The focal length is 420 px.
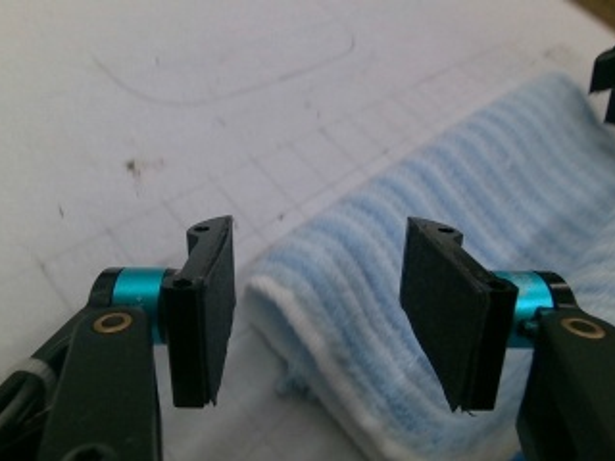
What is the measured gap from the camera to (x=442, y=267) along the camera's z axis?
8.7 cm

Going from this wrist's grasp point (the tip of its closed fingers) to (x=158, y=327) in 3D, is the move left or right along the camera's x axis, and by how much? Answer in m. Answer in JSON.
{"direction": "left", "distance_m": 0.028}

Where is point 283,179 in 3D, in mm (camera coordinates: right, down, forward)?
(-9, -19, 156)

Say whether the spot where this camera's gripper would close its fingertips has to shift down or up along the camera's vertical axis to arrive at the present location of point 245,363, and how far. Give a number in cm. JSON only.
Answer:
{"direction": "down", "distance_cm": 2.9}

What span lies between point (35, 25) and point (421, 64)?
19.7 centimetres

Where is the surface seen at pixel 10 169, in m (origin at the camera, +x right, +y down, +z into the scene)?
(-0.088, -0.018, 0.117)

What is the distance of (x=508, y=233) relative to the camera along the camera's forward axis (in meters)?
0.189

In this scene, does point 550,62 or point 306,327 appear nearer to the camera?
point 306,327

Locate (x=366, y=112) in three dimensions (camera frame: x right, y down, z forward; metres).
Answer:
(0.027, -0.056, 0.199)

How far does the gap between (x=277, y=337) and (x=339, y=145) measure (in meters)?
0.093

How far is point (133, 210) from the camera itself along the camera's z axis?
0.411 feet

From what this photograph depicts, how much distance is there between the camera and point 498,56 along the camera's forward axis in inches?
11.62

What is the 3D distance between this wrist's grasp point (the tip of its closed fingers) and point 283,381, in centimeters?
3.5

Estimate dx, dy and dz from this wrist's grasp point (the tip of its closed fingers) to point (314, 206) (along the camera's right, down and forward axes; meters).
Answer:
(0.001, -0.016, 0.040)

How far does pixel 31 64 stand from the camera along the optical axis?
142mm

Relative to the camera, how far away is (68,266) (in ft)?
0.357

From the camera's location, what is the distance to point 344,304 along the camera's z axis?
0.111 m

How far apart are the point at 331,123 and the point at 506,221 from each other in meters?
0.089

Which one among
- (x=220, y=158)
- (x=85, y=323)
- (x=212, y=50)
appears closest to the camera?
(x=85, y=323)

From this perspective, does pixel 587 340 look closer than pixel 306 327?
Yes

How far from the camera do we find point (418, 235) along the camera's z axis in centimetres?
10.0

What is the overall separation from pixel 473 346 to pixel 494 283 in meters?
0.012

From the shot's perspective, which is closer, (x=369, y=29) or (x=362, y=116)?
(x=362, y=116)

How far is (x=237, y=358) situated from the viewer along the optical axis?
11.3cm

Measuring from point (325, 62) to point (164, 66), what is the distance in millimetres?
83

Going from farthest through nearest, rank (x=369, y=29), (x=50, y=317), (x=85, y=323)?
(x=369, y=29), (x=50, y=317), (x=85, y=323)

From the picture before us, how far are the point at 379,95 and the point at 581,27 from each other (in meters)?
0.314
